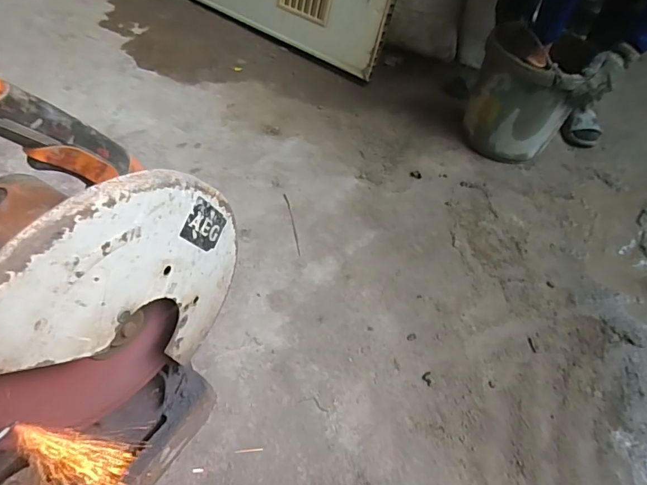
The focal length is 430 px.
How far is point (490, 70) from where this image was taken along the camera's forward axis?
121.1 centimetres

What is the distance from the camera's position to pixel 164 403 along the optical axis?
720 millimetres

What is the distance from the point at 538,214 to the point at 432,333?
0.516 metres

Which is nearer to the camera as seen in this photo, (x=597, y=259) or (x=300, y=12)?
(x=597, y=259)

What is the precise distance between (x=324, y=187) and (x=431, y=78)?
663 mm

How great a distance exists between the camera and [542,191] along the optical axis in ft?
4.134

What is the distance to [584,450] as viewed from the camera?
810 millimetres

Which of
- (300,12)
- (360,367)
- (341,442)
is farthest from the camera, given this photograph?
(300,12)

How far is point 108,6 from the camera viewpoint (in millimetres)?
1812

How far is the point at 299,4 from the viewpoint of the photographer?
1580 millimetres

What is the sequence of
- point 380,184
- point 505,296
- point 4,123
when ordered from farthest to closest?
point 380,184, point 505,296, point 4,123

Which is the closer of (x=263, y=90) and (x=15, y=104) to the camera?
(x=15, y=104)

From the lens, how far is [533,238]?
1.139 meters

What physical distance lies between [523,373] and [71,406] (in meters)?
0.813

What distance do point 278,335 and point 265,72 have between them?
1.024 metres

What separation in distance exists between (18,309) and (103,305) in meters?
0.077

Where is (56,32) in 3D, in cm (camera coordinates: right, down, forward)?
(-102.8, -80.8, 166.0)

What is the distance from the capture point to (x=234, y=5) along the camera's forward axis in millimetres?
1771

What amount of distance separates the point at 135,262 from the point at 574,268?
1.065 meters

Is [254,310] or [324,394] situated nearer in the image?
[324,394]

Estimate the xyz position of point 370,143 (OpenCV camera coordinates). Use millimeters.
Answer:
(147, -308, 1335)

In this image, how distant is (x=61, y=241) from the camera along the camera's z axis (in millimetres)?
348

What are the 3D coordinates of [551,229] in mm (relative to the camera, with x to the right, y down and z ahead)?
(616, -35, 1163)
